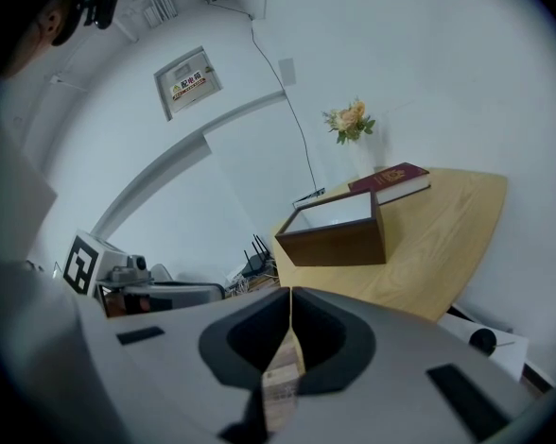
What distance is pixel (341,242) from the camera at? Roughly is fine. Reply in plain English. Pixel (341,242) sits 9 inches from the camera.
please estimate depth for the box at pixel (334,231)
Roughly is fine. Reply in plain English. From the viewpoint of this photo, the box at pixel (334,231) is 9 inches away.
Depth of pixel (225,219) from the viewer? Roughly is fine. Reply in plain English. Pixel (225,219) sits 45 inches from the camera.
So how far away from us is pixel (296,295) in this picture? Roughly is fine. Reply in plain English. Judging by eye, pixel (296,295) is 4 inches from the camera.
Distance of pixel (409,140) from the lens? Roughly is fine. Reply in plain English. Relative to the camera, pixel (409,140) sits at a depth of 14 inches.
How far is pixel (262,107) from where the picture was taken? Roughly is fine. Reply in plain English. Looking through the camera, pixel (262,107) is about 34 inches away.
